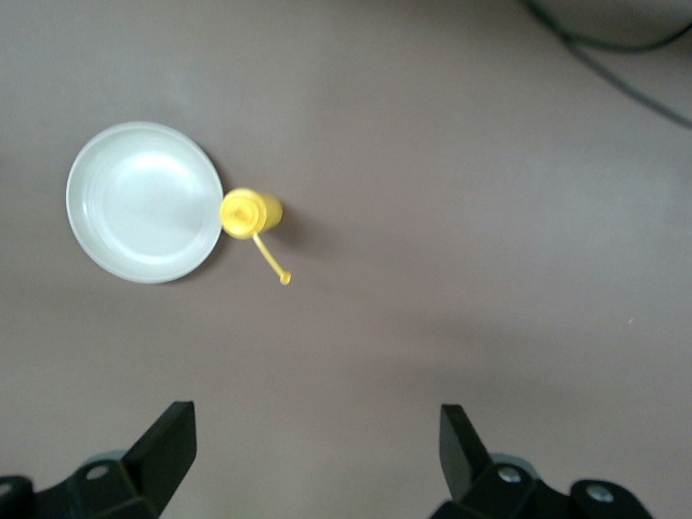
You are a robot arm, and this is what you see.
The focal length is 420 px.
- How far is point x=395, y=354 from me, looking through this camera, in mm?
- about 590 millimetres
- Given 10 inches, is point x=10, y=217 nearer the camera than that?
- nope
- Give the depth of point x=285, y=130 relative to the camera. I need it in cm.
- about 54.0 centimetres
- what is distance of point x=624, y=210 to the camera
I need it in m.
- about 0.568 metres
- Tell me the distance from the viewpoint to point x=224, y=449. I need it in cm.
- about 60.8 centimetres
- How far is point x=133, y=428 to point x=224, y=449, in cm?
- about 13.3 centimetres
